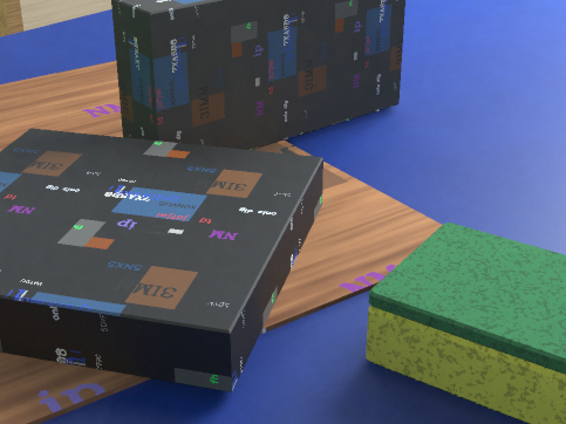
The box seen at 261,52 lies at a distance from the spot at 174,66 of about 5.6 cm.
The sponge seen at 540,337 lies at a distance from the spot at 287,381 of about 9.0 cm.
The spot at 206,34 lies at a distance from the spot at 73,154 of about 9.1 cm.
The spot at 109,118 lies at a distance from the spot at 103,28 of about 20.9 cm.
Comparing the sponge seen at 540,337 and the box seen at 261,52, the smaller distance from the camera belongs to the sponge.
